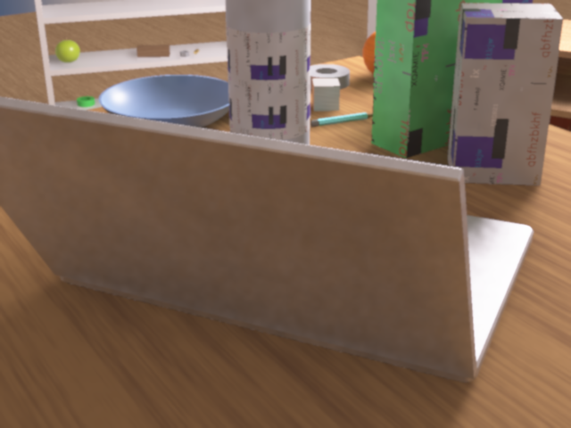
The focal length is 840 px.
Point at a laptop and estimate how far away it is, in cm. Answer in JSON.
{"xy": [263, 234], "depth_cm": 52.0}
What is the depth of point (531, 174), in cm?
87.7
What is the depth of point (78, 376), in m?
0.594
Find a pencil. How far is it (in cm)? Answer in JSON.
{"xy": [340, 119], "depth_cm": 105.3}
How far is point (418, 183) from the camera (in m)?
0.420
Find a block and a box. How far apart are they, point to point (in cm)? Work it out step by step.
Block: at (326, 94), depth ≈ 109.1 cm
Box: at (503, 91), depth ≈ 84.2 cm
Difference in the image plane ≈ 16.8 cm
Depth difference = 109.1 - 84.2 = 24.9 cm
Total distance = sqrt(difference in the image plane^2 + depth difference^2) = sqrt(16.8^2 + 24.9^2) = 30.0 cm
